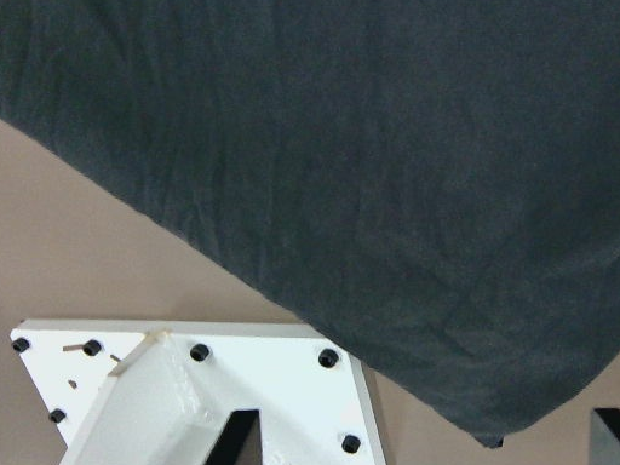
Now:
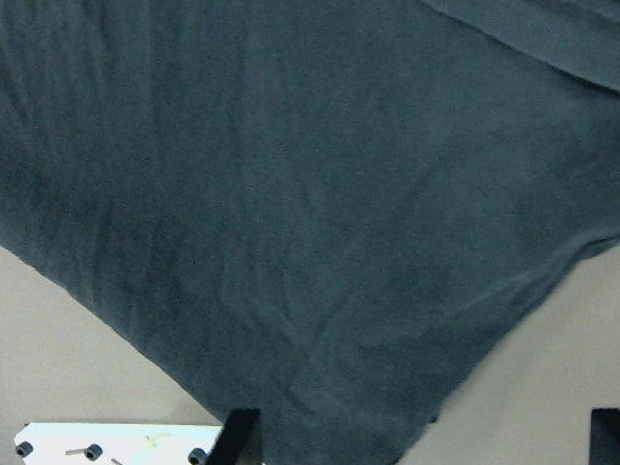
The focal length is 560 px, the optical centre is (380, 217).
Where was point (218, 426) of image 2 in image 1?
[223, 323]
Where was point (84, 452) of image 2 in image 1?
[82, 347]
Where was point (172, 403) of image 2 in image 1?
[173, 299]
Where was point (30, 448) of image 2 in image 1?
[27, 344]
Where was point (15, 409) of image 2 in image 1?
[11, 305]
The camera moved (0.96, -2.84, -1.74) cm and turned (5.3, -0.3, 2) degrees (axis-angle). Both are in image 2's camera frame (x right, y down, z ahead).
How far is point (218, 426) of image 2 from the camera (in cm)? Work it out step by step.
Same point in image 1: (223, 323)
Lens distortion: small
Corrected for the turn = (223, 323) rotated by (-5.3, 0.3, -2) degrees = (227, 383)
Shift in y = 383 - 426 = -43 px
Pixels from centre = 383 - 217 = 166 px
Depth = (focal length × move down - pixels from centre × move ahead) / shift = (560 × (-2.84) - 166 × (-1.74)) / (-43) = (-1590.4 - (-288.84)) / (-43) = -1301.56 / (-43) = 30.3 cm
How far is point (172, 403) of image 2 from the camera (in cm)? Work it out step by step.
Same point in image 1: (173, 299)
Lens distortion: small
Corrected for the turn = (173, 299) rotated by (-5.3, 0.3, -2) degrees = (176, 360)
Shift in y = 360 - 403 = -43 px
Pixels from centre = 360 - 217 = 143 px
Depth = (focal length × move down - pixels from centre × move ahead) / shift = (560 × (-2.84) - 143 × (-1.74)) / (-43) = (-1590.4 - (-248.82)) / (-43) = -1341.58 / (-43) = 31.2 cm
